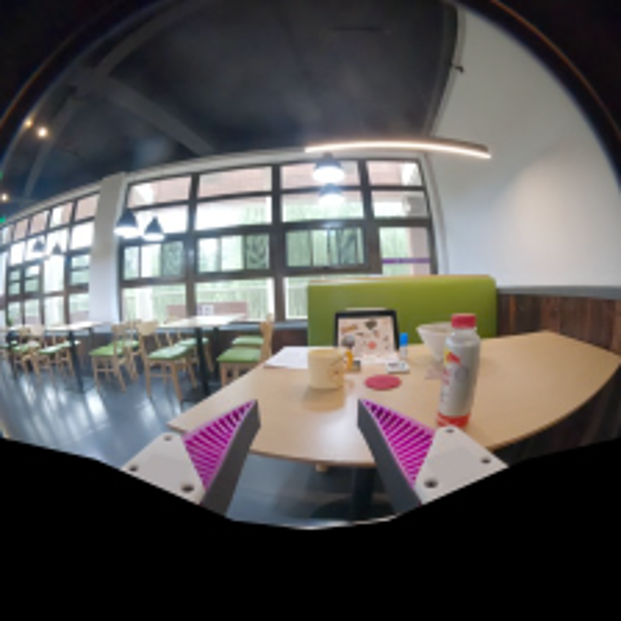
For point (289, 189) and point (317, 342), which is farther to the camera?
point (289, 189)

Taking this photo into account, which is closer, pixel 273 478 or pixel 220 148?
pixel 273 478

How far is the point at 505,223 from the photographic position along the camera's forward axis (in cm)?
126.0

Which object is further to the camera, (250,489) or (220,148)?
(220,148)

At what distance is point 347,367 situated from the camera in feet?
2.053

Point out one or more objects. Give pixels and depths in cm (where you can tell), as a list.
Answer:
- light wooden table (292,411): 42.5 cm
- red disc (383,383): 52.8 cm
- green booth seat (406,300): 139.2 cm
- clear cup (431,347)
- clear plastic water bottle (461,372)
- pale container (325,370): 52.6 cm

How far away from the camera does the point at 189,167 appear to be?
2.901m

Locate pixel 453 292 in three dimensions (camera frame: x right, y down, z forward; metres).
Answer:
(0.881, -0.104, 1.327)

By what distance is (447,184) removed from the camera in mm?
2224

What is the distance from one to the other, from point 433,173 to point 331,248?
6.031ft

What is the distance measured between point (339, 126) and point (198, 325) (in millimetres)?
2948

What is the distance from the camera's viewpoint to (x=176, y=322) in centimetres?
232.6

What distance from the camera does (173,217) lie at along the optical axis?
3107mm

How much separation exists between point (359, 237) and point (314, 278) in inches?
33.24

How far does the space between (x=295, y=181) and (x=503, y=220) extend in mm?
2819

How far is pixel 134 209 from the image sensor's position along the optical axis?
2.918 meters

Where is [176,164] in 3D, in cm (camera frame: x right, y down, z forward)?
(-208.1, -220.6, 275.8)

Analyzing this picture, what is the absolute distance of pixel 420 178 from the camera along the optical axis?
2930mm
